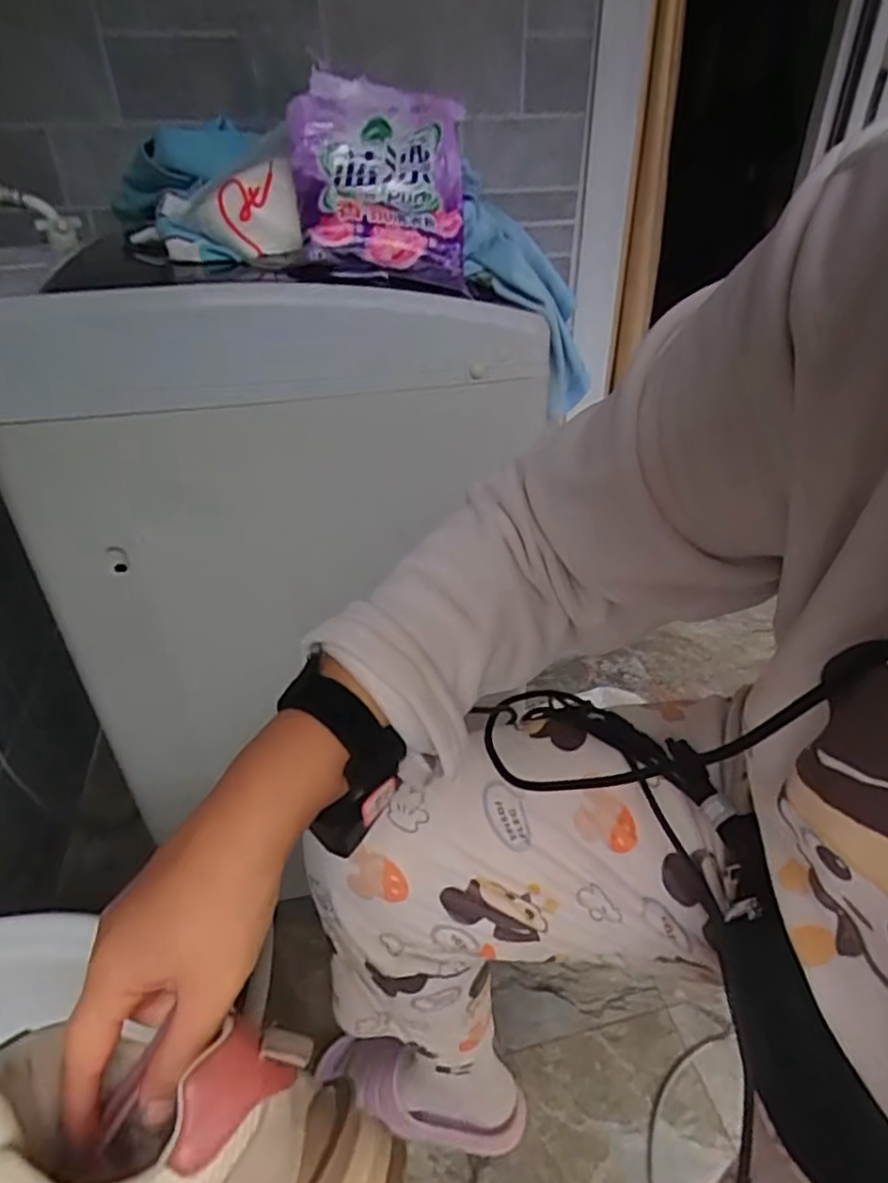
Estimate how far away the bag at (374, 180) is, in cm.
58.5
